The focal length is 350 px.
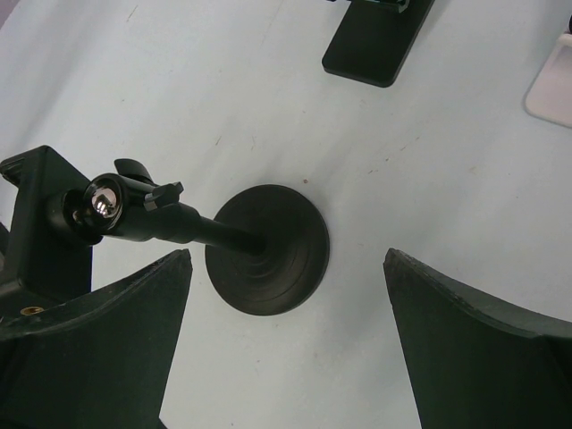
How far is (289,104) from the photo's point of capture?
1.093ft

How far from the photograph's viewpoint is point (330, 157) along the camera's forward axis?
1.009 feet

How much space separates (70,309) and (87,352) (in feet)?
0.048

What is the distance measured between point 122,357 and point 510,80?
0.314m

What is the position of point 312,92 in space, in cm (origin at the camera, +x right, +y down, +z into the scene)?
(2.1, -11.7, 32.7)

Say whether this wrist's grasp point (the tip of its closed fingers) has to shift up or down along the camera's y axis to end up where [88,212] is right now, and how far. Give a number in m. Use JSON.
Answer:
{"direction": "up", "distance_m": 0.019}

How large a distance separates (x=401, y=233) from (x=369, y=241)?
0.084 feet

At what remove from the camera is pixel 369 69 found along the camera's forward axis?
30.5cm

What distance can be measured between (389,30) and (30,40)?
0.517 metres

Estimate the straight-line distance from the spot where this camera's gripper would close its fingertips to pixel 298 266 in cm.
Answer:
13.7

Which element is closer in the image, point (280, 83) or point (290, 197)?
point (290, 197)

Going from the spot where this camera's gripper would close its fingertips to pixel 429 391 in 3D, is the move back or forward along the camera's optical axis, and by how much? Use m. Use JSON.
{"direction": "back", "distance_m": 0.048}

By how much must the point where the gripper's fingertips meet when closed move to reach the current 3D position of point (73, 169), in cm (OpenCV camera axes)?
(-10.4, -4.0, 2.0)

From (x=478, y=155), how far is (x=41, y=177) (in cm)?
27.9

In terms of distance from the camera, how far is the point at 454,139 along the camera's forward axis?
0.275 m

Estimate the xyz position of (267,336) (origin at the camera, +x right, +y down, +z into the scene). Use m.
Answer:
(-0.019, 0.100, 0.294)

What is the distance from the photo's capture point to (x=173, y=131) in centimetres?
37.5

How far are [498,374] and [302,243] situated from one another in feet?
0.724

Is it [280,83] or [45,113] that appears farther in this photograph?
[45,113]

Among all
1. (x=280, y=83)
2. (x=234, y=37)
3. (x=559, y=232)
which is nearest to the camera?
(x=559, y=232)

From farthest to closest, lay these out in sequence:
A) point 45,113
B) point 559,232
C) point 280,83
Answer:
point 45,113
point 280,83
point 559,232

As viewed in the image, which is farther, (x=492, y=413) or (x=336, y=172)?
(x=336, y=172)

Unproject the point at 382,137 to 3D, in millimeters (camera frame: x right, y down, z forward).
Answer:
(78, -68, 295)

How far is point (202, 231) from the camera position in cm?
20.6

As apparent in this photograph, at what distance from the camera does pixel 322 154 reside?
31.1cm

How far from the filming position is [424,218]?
27.0 cm

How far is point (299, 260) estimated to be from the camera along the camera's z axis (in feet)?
0.933
